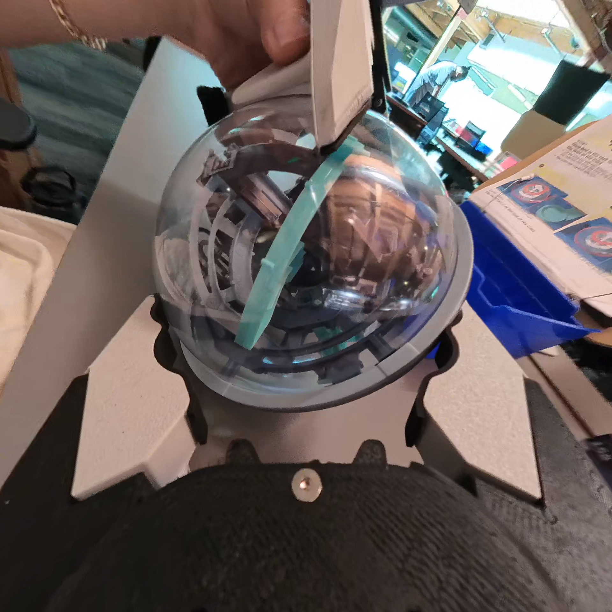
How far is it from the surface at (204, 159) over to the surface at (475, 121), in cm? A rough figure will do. approximately 613 cm
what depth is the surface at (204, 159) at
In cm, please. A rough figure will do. approximately 11 cm
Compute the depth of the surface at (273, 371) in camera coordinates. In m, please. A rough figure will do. approximately 0.10 m
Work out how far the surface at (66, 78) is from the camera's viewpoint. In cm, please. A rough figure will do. approximately 160 cm
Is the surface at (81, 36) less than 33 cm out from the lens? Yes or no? yes
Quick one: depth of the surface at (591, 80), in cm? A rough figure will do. approximately 129 cm
